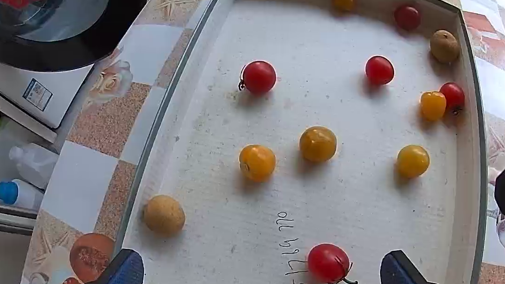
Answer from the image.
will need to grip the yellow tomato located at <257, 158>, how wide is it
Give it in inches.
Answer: It measures about 0.8 in.
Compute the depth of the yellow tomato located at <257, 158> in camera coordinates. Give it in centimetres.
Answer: Around 16.7 cm.
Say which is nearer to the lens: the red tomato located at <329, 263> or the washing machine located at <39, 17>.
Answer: Looks like the red tomato.
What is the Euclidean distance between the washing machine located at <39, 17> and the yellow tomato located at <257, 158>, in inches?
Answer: Best guess: 32.9 in.
